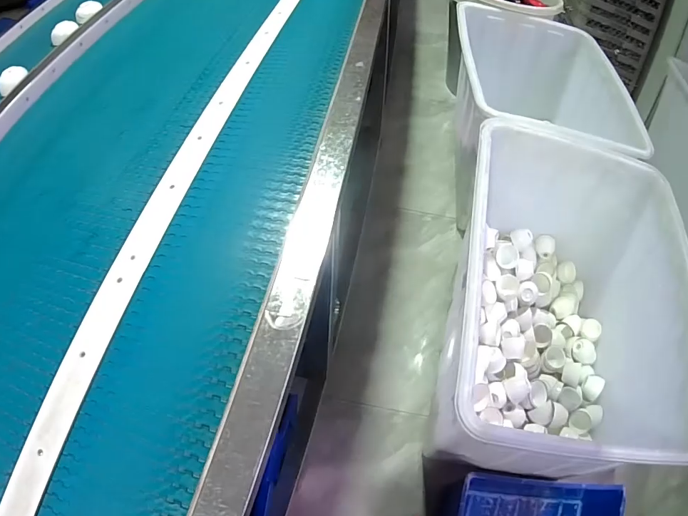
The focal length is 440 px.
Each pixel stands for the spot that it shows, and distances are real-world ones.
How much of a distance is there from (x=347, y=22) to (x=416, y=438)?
47.62 inches

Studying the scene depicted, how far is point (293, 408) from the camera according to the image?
109.8 cm

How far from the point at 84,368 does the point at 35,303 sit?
0.153m

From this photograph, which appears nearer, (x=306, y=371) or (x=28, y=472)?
(x=28, y=472)

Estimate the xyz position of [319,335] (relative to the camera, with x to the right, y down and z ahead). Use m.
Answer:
(-0.063, 0.206, 1.159)

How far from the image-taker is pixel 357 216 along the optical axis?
147.2 centimetres

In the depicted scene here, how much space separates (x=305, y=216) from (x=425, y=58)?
8.280 ft

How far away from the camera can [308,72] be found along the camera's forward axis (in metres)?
0.883

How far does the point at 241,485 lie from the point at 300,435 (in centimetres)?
71.2

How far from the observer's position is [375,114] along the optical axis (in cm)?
163.0

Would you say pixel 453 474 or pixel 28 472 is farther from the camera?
pixel 453 474

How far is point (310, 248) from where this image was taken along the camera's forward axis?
1.843 ft

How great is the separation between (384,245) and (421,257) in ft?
0.570

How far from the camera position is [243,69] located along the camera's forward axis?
34.64 inches

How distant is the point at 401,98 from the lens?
85.65 inches

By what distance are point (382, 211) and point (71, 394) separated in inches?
51.74

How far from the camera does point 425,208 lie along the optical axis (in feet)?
5.908

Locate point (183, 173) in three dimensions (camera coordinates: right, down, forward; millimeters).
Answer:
(-266, -143, 697)

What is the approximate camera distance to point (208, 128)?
761mm

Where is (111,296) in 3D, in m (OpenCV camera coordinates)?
(-0.323, 0.056, 0.556)
